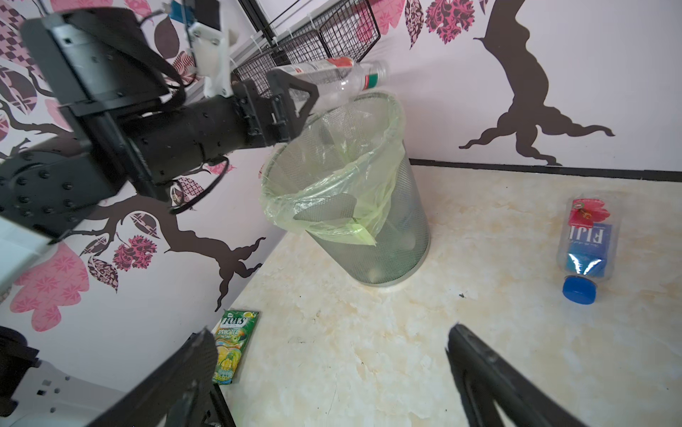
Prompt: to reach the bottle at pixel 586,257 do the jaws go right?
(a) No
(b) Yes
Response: b

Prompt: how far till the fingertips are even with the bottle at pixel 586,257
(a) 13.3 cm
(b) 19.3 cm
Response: b

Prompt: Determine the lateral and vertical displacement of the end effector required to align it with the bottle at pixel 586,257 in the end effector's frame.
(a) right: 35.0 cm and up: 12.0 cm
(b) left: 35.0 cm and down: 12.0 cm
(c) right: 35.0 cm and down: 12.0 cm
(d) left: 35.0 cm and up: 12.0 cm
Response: c

